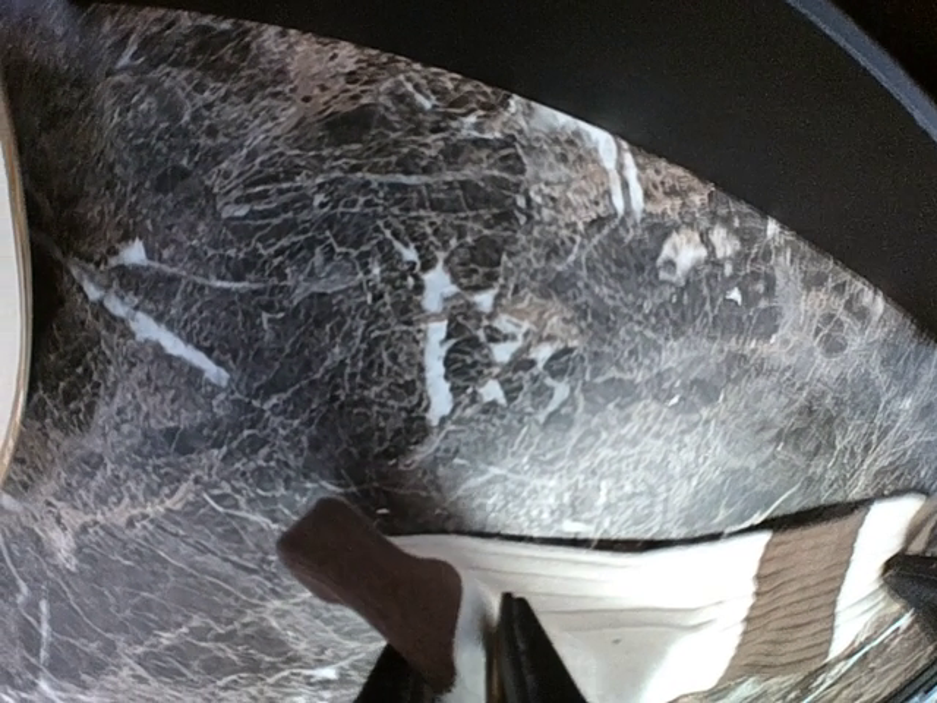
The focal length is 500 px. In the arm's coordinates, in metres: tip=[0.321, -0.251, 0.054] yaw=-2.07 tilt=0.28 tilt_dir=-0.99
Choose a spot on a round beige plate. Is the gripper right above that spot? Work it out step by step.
Round beige plate: pixel (18, 374)
Going straight down, the gripper lands at: (443, 519)
Error right in the picture ≈ -0.100 m
Error up in the picture ≈ 0.049 m
Picture right, in the arm's axes = (cos(yaw), sin(yaw)) = (cos(-2.07), sin(-2.07)) = (-0.479, -0.878)
Picture up, in the arm's axes = (-sin(yaw), cos(yaw)) = (0.878, -0.479)
Move = error right × picture right + error up × picture up = -0.100 × (-0.479, -0.878) + 0.049 × (0.878, -0.479) = (0.091, 0.064) m
New position = tip + move = (0.321, -0.251) + (0.091, 0.064) = (0.412, -0.187) m
Length of the move = √(0.091² + 0.064²) = 0.111 m
Lined up (within 0.02 m)? 0.111 ≥ 0.02, so no
